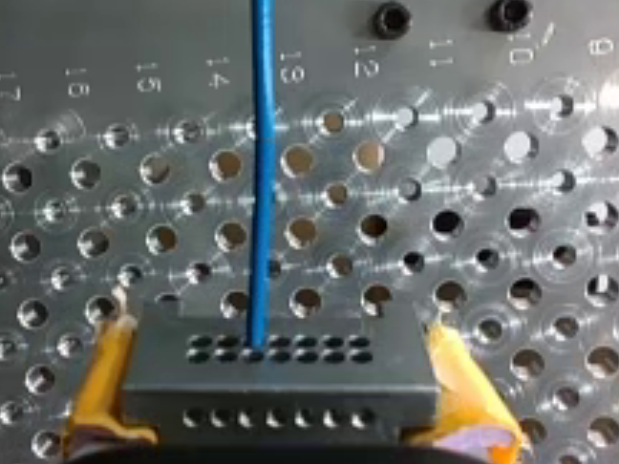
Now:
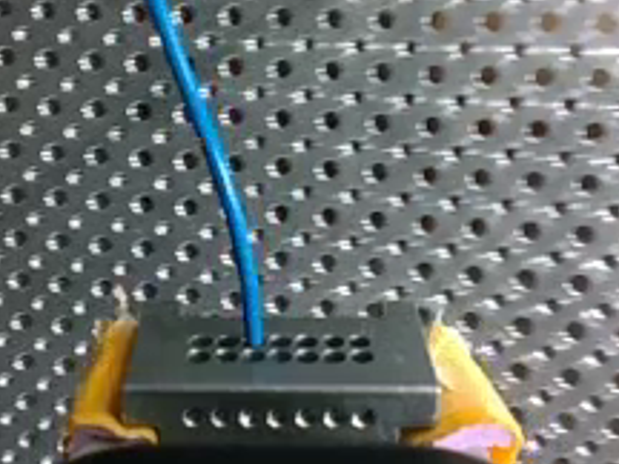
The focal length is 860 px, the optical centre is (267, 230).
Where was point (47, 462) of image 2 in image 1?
out of view
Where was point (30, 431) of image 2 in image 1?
out of view
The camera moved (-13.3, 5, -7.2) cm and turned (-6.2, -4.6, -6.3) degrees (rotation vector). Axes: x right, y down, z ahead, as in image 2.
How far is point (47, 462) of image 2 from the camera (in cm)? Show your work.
In image 1: out of view, so can't triangulate
Depth ≈ 41.7 cm
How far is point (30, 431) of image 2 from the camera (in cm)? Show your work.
In image 1: out of view, so can't triangulate
Depth ≈ 41.1 cm
